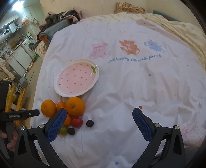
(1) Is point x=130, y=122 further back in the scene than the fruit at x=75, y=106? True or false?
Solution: false
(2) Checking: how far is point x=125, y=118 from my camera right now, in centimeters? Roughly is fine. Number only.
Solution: 20
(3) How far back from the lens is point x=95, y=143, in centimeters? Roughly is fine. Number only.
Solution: 17
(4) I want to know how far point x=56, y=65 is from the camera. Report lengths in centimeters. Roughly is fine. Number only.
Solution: 38
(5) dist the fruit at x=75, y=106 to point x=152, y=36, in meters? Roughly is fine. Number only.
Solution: 0.63
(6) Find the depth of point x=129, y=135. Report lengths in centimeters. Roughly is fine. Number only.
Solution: 16
